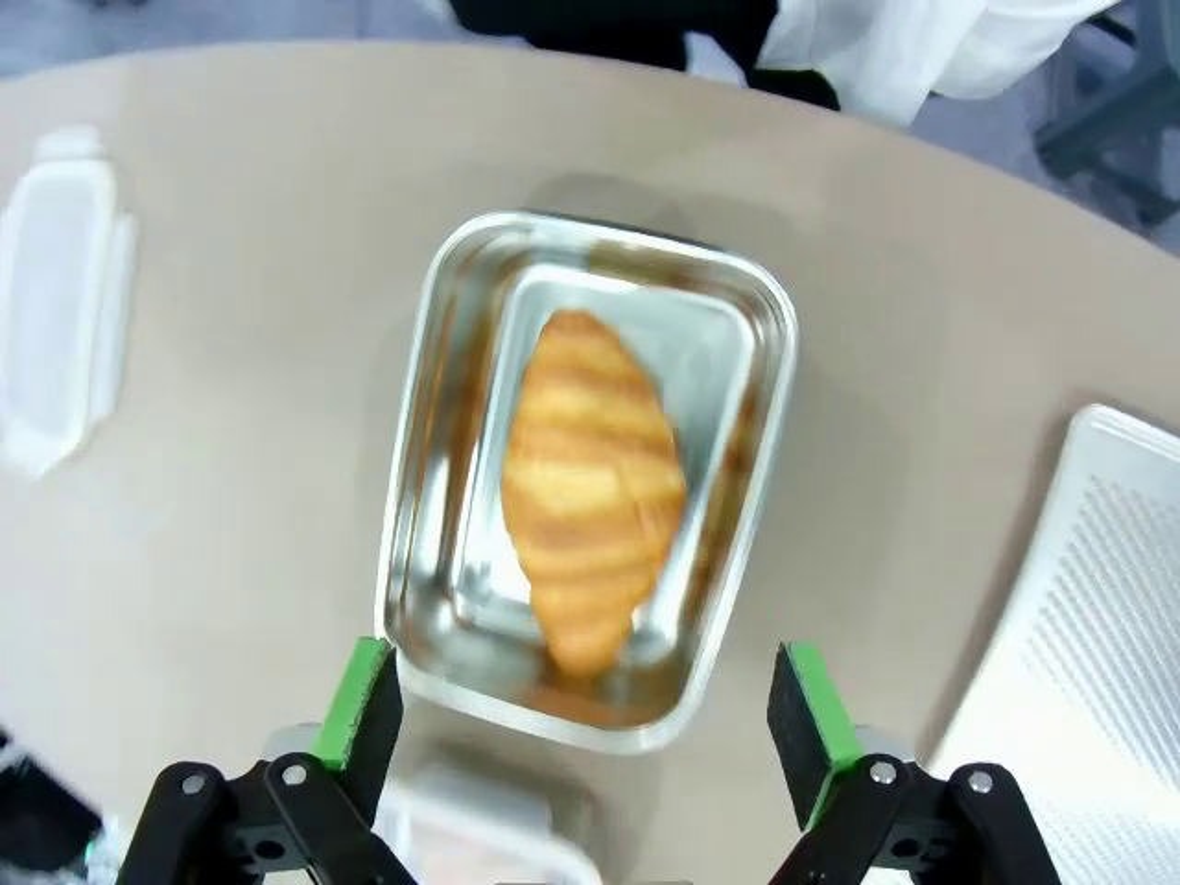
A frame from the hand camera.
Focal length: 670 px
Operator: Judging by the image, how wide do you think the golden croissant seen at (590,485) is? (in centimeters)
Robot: 7 cm.
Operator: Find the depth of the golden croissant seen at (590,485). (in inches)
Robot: 9 in.
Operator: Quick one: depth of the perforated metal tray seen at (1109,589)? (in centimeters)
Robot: 24 cm.
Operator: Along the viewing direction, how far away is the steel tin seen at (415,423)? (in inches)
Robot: 9 in.
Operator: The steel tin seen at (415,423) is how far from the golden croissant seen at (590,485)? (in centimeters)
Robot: 7 cm.
